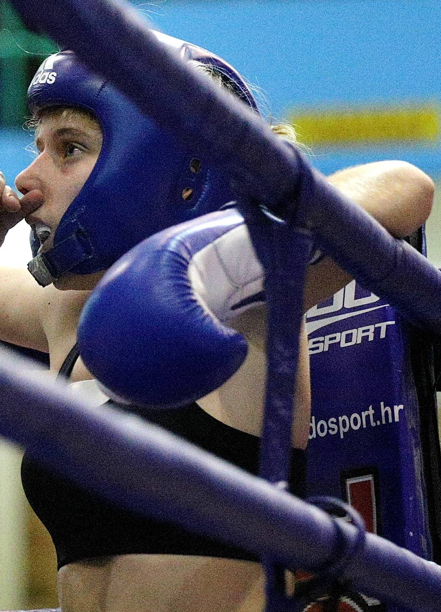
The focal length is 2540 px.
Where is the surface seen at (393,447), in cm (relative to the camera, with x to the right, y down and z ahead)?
(17, 14, 249)

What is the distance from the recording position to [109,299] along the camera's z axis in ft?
4.76

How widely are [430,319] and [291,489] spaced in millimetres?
211

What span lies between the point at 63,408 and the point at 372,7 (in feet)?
32.5

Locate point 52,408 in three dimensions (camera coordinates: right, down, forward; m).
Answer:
(-0.07, 0.04, 1.05)

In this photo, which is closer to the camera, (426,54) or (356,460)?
(356,460)

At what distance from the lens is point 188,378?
57.9 inches

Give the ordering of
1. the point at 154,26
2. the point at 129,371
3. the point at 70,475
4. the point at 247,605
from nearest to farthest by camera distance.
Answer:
the point at 70,475 → the point at 129,371 → the point at 247,605 → the point at 154,26

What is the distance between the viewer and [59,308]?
275cm

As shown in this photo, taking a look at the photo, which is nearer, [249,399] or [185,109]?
[185,109]

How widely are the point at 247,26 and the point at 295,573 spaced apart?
923 cm

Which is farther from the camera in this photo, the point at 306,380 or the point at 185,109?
the point at 306,380

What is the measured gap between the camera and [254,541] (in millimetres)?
1281

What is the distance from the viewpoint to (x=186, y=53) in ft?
7.94

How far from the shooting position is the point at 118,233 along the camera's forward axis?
2340 mm

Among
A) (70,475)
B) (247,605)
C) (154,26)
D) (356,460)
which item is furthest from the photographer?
(154,26)

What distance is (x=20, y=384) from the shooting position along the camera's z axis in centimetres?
102

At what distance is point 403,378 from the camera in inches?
98.0

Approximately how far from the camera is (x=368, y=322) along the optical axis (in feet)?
8.47

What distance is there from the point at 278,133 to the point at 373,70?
8.18 meters

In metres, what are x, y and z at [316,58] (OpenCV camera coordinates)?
(0.41, -1.05, 10.80)

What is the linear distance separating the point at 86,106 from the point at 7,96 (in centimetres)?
888

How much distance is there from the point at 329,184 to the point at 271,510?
1.11ft
